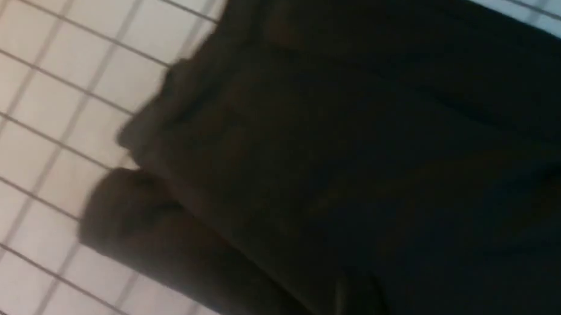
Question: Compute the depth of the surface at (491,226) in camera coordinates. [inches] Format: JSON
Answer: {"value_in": 12.3}

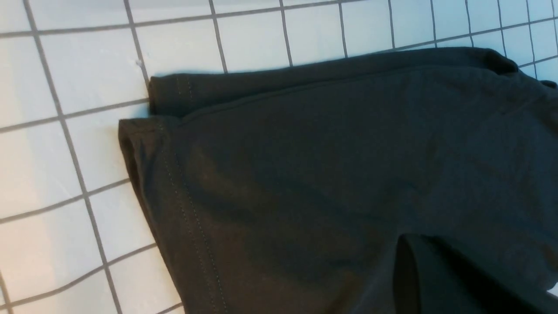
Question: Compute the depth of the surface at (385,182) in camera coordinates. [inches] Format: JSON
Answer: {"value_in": 11.3}

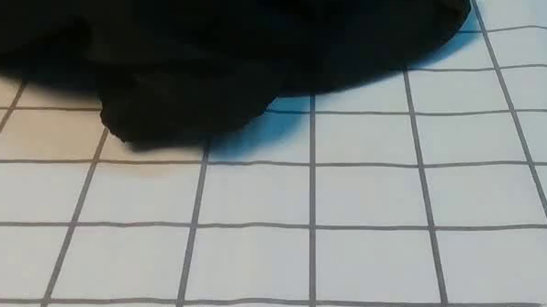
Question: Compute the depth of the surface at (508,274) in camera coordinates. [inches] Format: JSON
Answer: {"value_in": 12.6}

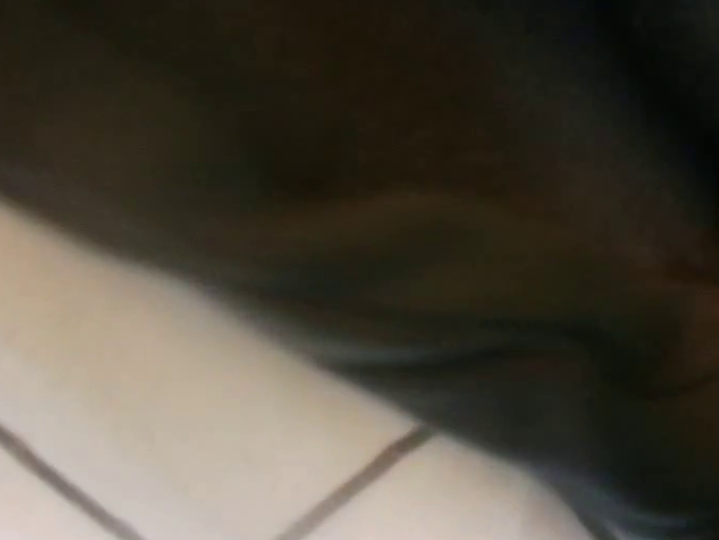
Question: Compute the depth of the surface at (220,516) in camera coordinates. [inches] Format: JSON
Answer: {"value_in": 4.0}

